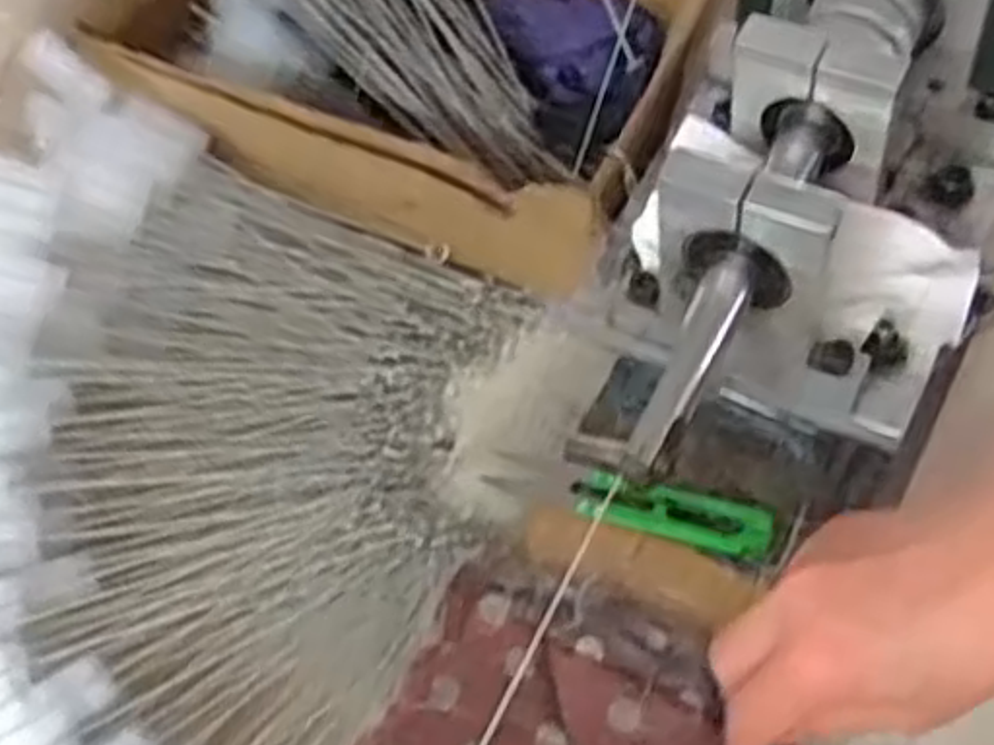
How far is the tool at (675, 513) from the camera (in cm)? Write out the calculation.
Edges: (571, 491), (778, 542)
Real span across the line of sight ~ 8.5 cm
Apparent span = sqrt((778 - 571)**2 + (542 - 491)**2) = 213 px
Focal length ~ 1160 px
Distance from the camera = focal length * real span / apparent span = 1160 * 8.5 / 213 = 46.3 cm
